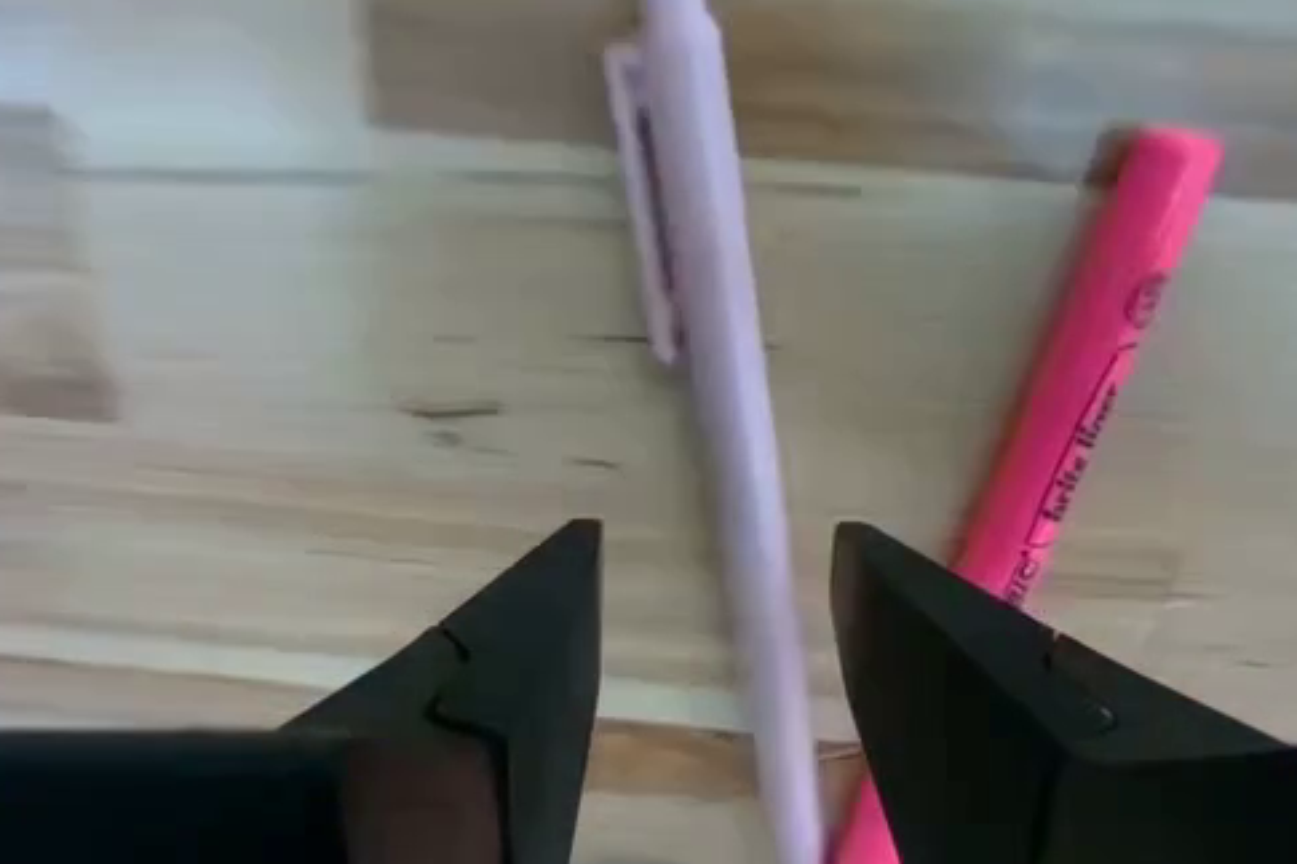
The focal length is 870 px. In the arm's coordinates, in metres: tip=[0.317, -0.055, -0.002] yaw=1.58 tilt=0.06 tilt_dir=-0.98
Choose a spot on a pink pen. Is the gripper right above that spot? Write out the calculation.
Pink pen: at (1049, 485)
Going straight down, the gripper lands at: (730, 511)
Offset right in the image: about 0.042 m
Offset up in the image: about 0.008 m
Image right, in the arm's axes = (cos(yaw), sin(yaw)) = (cos(1.58), sin(1.58)) = (-0.009, 1.000)
Image up, in the arm's axes = (-sin(yaw), cos(yaw)) = (-1.000, -0.009)
Move = offset right * image right + offset up * image up = 0.042 * (-0.009, 1.000) + 0.008 * (-1.000, -0.009) = (-0.008, 0.042) m
New position = tip + move = (0.317, -0.055) + (-0.008, 0.042) = (0.309, -0.013) m
Length of the move = sqrt((-0.008)^2 + 0.042^2) = 0.043 m
Lined up (within 0.02 m)? 0.043 >= 0.02, so no
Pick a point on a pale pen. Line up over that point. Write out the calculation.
Pale pen: at (715, 381)
Going straight down, the gripper lands at: (730, 511)
Offset right in the image: about -0.002 m
Offset up in the image: about 0.020 m
Image right, in the arm's axes = (cos(yaw), sin(yaw)) = (cos(1.58), sin(1.58)) = (-0.009, 1.000)
Image up, in the arm's axes = (-sin(yaw), cos(yaw)) = (-1.000, -0.009)
Move = offset right * image right + offset up * image up = -0.002 * (-0.009, 1.000) + 0.020 * (-1.000, -0.009) = (-0.020, -0.002) m
New position = tip + move = (0.317, -0.055) + (-0.020, -0.002) = (0.297, -0.057) m
Length of the move = sqrt((-0.020)^2 + (-0.002)^2) = 0.02010 m
Already lined up (within 0.02 m)? 0.02010 >= 0.02, so no
